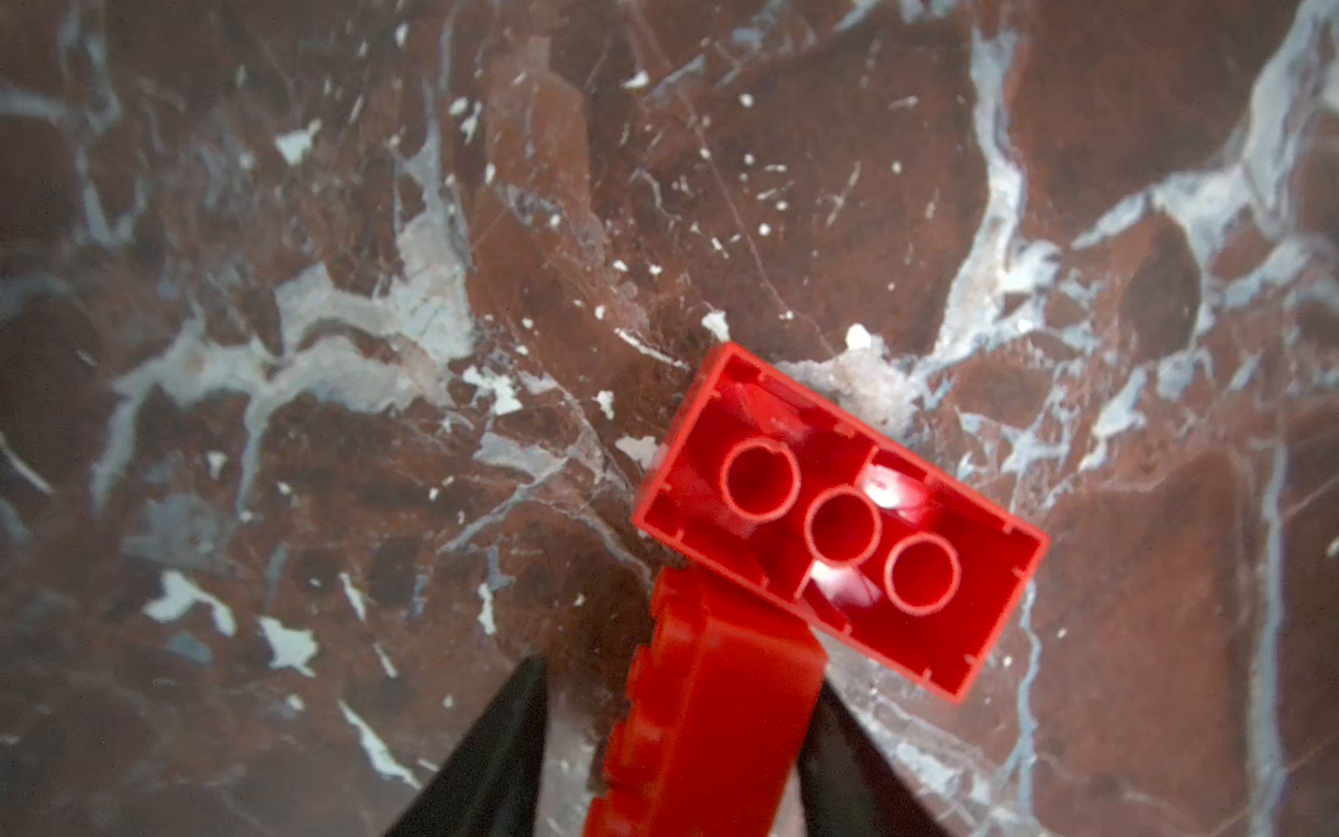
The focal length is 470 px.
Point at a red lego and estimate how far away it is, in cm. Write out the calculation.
Position in the image: (778, 492)
Endpoints: (671, 427), (1006, 619)
Span in the image = sqrt((1006 - 671)^2 + (619 - 427)^2) = 386 px
True span ≈ 6.5 cm
Depth = focal length * true span / span in the image = 470 * 6.5 / 386 = 7.9 cm
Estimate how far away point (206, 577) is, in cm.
9.6
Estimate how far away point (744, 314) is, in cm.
9.7
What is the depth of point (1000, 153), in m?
0.098
